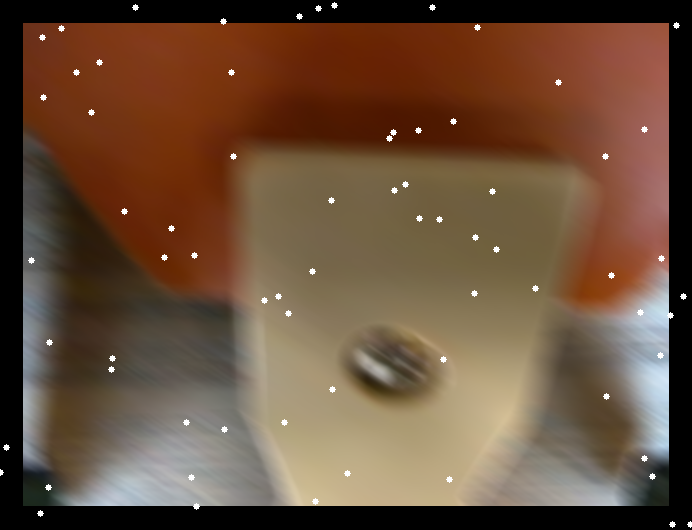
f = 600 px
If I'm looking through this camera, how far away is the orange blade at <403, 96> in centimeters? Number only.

5.6

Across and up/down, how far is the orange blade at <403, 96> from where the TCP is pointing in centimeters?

0.6 to the right, then 6.3 up

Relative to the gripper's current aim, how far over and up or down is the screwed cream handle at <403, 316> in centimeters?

0.7 to the right, then 4.1 up

